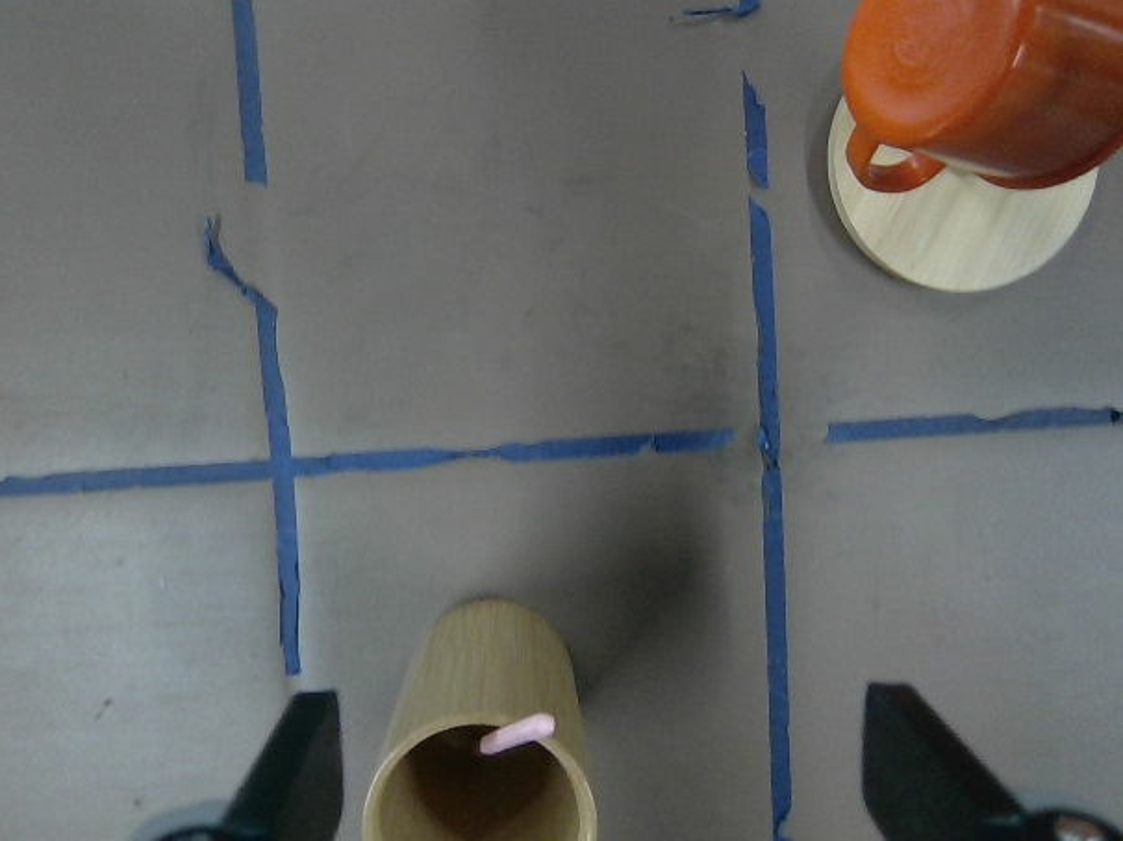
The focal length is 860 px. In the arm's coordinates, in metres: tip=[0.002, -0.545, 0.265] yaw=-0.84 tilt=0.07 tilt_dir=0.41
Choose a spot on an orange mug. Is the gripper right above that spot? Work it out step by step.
Orange mug: at (984, 63)
Spot straight below the gripper: (549, 501)
Error right in the image ≈ 0.123 m
Error up in the image ≈ 0.151 m
Image right, in the arm's axes = (cos(yaw), sin(yaw)) = (cos(-0.84), sin(-0.84)) = (0.667, -0.745)
Image up, in the arm's axes = (-sin(yaw), cos(yaw)) = (0.745, 0.667)
Move = error right × image right + error up × image up = 0.123 × (0.667, -0.745) + 0.151 × (0.745, 0.667) = (0.195, 0.009) m
Goal = tip + move = (0.002, -0.545) + (0.195, 0.009) = (0.197, -0.536) m
Distance to move = √(0.195² + 0.009²) = 0.195 m
Lined up (within 0.02 m)? 0.195 ≥ 0.02, so no
